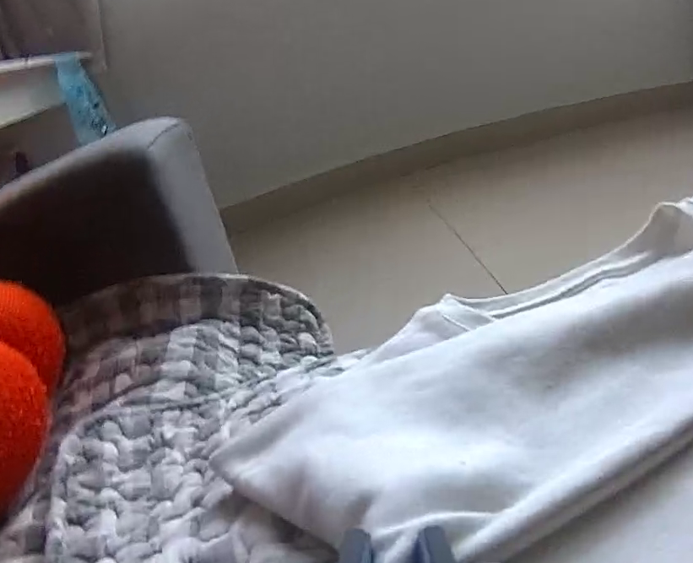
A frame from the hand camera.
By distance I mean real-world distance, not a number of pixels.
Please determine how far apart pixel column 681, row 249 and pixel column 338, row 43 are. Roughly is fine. 67 inches
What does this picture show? A white garment lies over a grey and white quilted cover, with something fuzzy and orange at the left and a pale tiled floor behind.
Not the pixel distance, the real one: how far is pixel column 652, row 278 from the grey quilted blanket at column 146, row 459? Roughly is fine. 10 inches
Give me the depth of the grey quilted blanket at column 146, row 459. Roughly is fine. 12 inches
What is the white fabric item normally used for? Wearing as clothing
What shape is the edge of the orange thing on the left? Rounded
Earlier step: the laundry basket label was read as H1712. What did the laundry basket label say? H1712
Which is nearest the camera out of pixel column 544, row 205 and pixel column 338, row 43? pixel column 544, row 205
